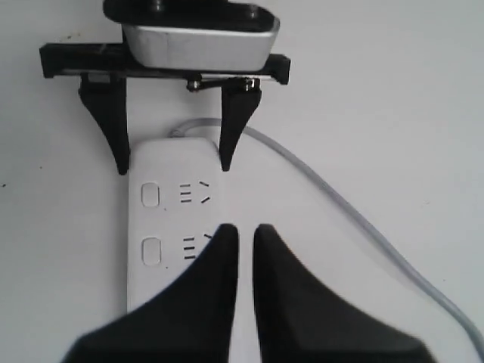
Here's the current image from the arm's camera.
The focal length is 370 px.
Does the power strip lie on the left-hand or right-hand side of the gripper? left
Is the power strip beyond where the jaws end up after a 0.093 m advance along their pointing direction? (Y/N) Y
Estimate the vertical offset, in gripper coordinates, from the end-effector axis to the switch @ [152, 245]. down 0.069 m
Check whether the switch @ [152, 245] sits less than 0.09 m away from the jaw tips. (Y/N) N
